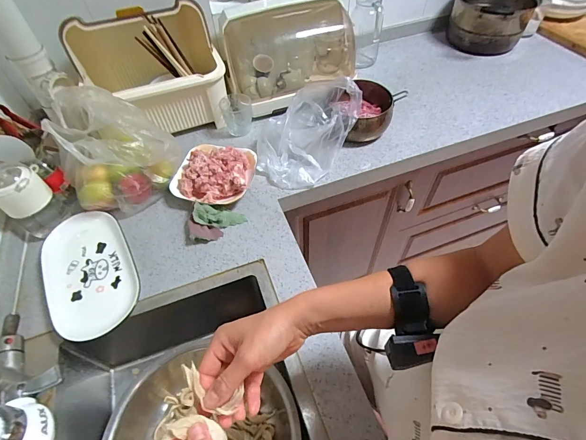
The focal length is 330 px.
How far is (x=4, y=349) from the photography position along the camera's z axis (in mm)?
487

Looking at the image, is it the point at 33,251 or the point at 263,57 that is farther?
the point at 263,57

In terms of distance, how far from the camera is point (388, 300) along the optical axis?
0.365m

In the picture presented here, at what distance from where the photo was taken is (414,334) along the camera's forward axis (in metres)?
0.359

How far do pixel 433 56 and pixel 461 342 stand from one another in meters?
1.041

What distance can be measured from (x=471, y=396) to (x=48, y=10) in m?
1.066

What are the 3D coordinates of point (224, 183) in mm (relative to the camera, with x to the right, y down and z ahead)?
(-147, -80, 702)

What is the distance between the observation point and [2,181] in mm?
590

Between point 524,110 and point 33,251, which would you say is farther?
point 524,110

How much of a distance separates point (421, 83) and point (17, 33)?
3.314 feet

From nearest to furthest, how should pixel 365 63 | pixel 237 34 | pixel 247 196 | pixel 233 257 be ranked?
1. pixel 233 257
2. pixel 247 196
3. pixel 237 34
4. pixel 365 63

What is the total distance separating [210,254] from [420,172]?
1.904ft

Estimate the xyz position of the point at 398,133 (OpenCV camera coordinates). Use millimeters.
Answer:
(271, -224, 840)

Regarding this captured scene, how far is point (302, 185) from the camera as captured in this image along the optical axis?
29.19 inches

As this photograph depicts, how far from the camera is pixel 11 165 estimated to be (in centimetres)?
60.3

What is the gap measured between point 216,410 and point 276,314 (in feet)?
0.360

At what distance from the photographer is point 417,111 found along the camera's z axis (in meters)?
0.890

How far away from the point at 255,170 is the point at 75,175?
38.5cm

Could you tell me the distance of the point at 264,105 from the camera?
85.0 centimetres

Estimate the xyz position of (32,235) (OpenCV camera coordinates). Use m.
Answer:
(-0.544, 0.031, 0.677)

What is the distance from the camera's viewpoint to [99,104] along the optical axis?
0.633 metres

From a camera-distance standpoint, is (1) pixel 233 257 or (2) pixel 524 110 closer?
(1) pixel 233 257

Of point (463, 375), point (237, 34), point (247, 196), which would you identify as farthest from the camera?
point (237, 34)
